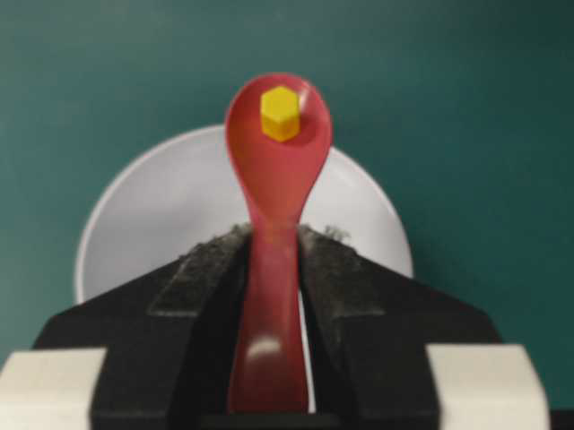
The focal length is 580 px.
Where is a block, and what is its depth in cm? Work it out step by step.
Location: (280, 113)
Opposite edges: (260, 114), (300, 114)
Span in pixels = 300 - 260 = 40 px
Actual span ≈ 1.2 cm
Distance = focal length · actual span / span in pixels = 580 · 1.2 / 40 = 17.4 cm
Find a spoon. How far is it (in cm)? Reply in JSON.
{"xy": [279, 171], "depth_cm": 16.8}
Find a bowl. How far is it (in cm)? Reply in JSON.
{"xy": [162, 216], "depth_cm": 30.9}
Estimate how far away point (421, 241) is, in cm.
35.5
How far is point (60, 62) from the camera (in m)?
0.401
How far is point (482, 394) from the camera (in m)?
0.071
